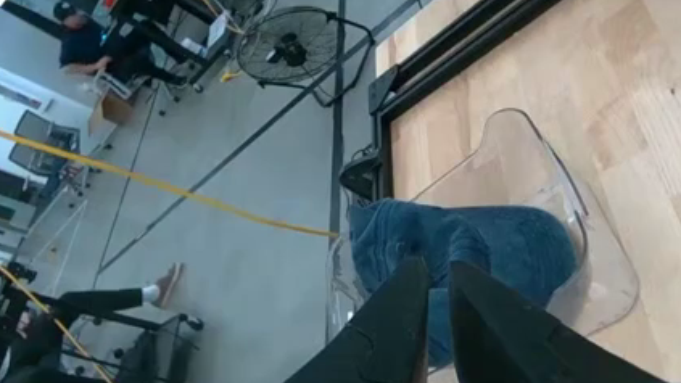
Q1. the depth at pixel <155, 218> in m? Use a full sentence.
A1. From the look of it, pixel <155, 218> is 4.37 meters from the camera.

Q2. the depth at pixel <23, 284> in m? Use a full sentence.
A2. From the look of it, pixel <23, 284> is 2.43 meters from the camera.

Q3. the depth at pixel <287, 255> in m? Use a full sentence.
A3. From the look of it, pixel <287, 255> is 2.55 meters from the camera.

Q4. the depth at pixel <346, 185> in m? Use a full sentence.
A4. From the look of it, pixel <346, 185> is 0.73 meters from the camera.

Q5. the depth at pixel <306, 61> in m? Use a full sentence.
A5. From the look of it, pixel <306, 61> is 2.68 meters from the camera.

